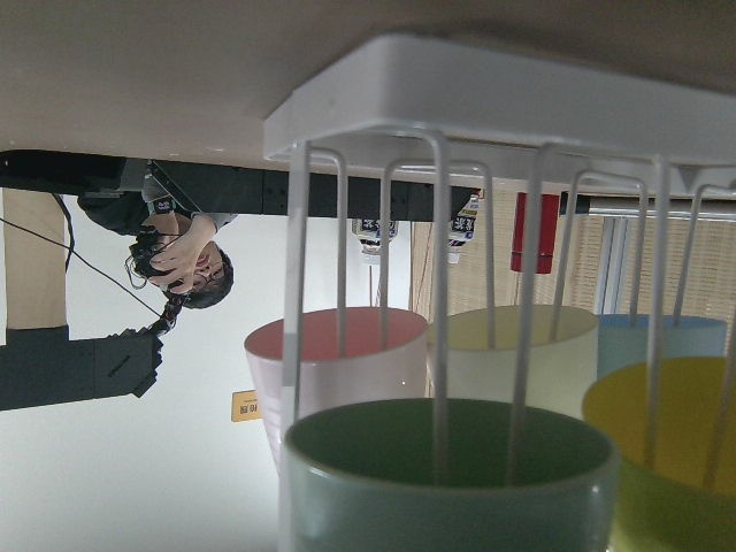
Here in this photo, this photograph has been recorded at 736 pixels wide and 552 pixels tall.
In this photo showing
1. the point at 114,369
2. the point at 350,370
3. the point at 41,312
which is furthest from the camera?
the point at 114,369

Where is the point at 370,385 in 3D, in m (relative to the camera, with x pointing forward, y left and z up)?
(0.189, -0.001, -0.038)

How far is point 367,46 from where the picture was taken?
0.093 metres

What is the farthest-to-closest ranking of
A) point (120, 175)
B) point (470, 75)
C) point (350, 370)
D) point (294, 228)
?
1. point (120, 175)
2. point (350, 370)
3. point (294, 228)
4. point (470, 75)

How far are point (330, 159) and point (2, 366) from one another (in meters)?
1.022

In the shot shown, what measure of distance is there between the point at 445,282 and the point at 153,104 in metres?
0.122

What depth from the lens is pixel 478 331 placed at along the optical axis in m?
0.234

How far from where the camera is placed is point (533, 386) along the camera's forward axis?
0.649ft

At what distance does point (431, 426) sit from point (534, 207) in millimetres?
80

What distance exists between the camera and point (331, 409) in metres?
0.163

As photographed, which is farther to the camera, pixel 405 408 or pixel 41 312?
pixel 41 312

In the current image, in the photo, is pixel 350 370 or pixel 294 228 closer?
pixel 294 228

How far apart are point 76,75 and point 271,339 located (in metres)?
0.118

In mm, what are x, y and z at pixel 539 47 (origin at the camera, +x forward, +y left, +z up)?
(93, -30, 40)

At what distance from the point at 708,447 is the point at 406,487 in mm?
112

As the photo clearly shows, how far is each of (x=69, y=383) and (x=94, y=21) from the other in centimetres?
110.1

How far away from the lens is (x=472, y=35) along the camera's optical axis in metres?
0.088

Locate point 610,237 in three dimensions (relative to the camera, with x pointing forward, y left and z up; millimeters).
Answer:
(858, -387, 67)

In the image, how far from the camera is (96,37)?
0.103 meters

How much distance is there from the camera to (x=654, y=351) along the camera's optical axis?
0.487ft

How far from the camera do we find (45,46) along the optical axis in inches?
4.40

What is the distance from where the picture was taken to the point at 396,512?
106mm

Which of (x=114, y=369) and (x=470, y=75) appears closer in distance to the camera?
(x=470, y=75)
